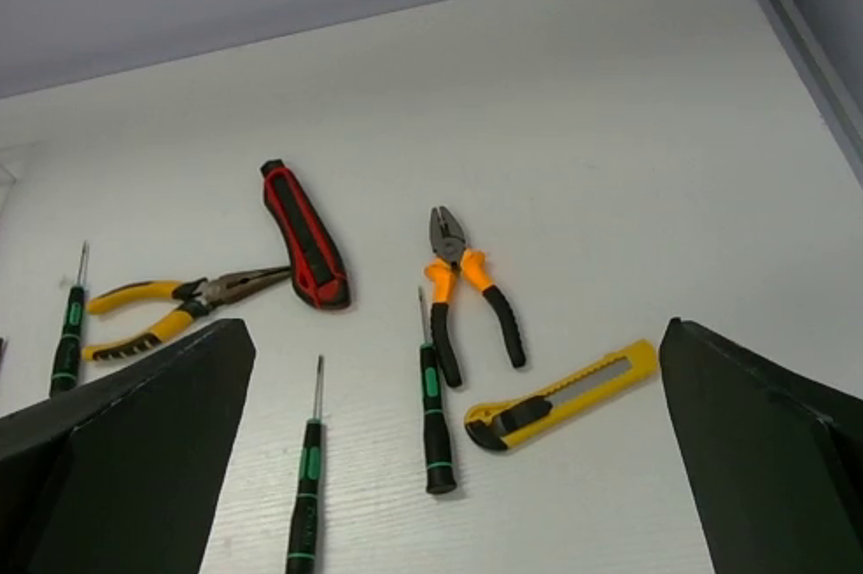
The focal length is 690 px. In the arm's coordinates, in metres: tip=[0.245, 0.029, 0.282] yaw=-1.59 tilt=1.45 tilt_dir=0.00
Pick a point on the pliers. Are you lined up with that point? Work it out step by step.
Pliers: pixel (454, 259)
Going straight down, the gripper lands at: (547, 557)
Offset right in the image: about -0.051 m
Offset up in the image: about 0.195 m
Image right, in the arm's axes = (cos(yaw), sin(yaw)) = (cos(-1.59), sin(-1.59)) = (-0.019, -1.000)
Image up, in the arm's axes = (-sin(yaw), cos(yaw)) = (1.000, -0.019)
Move = offset right * image right + offset up * image up = -0.051 * (-0.019, -1.000) + 0.195 * (1.000, -0.019) = (0.196, 0.047) m
Goal = tip + move = (0.245, 0.029) + (0.196, 0.047) = (0.441, 0.076) m
Distance to move = sqrt(0.196^2 + 0.047^2) = 0.202 m
Lined up (within 0.02 m)? 0.202 >= 0.02, so no
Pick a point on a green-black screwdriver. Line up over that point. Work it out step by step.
Green-black screwdriver: pixel (307, 504)
Going straight down, the gripper lands at: (547, 557)
Offset right in the image: about -0.140 m
Offset up in the image: about 0.031 m
Image right, in the arm's axes = (cos(yaw), sin(yaw)) = (cos(-1.59), sin(-1.59)) = (-0.019, -1.000)
Image up, in the arm's axes = (-sin(yaw), cos(yaw)) = (1.000, -0.019)
Move = offset right * image right + offset up * image up = -0.140 * (-0.019, -1.000) + 0.031 * (1.000, -0.019) = (0.034, 0.139) m
Goal = tip + move = (0.245, 0.029) + (0.034, 0.139) = (0.279, 0.168) m
Distance to move = sqrt(0.034^2 + 0.139^2) = 0.143 m
Lined up already (within 0.02 m)? 0.143 >= 0.02, so no
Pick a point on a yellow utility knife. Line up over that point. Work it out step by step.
Yellow utility knife: pixel (498, 426)
Going straight down, the gripper lands at: (547, 557)
Offset right in the image: about -0.023 m
Offset up in the image: about 0.074 m
Image right, in the arm's axes = (cos(yaw), sin(yaw)) = (cos(-1.59), sin(-1.59)) = (-0.019, -1.000)
Image up, in the arm's axes = (-sin(yaw), cos(yaw)) = (1.000, -0.019)
Move = offset right * image right + offset up * image up = -0.023 * (-0.019, -1.000) + 0.074 * (1.000, -0.019) = (0.074, 0.022) m
Goal = tip + move = (0.245, 0.029) + (0.074, 0.022) = (0.319, 0.051) m
Distance to move = sqrt(0.074^2 + 0.022^2) = 0.077 m
Lined up already (within 0.02 m)? 0.077 >= 0.02, so no
